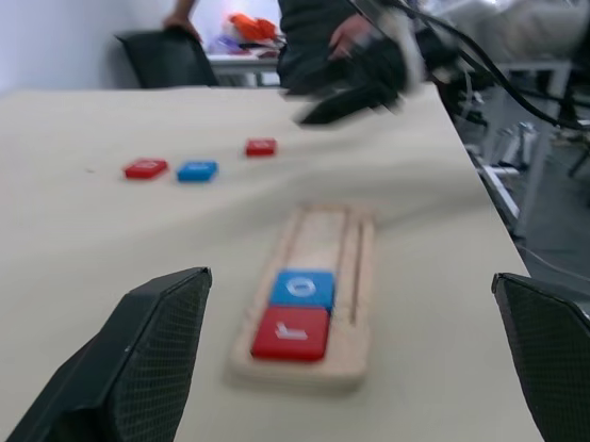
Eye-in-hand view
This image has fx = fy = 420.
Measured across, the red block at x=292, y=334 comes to 3.1 centimetres.
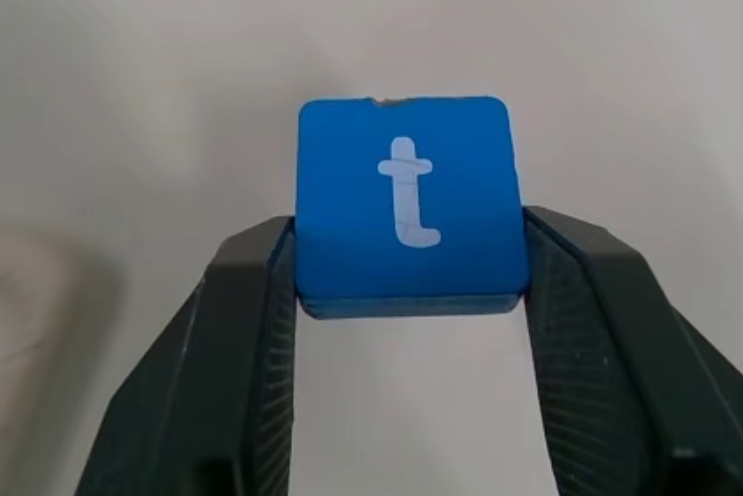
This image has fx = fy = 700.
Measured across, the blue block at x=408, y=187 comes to 3.1 centimetres.
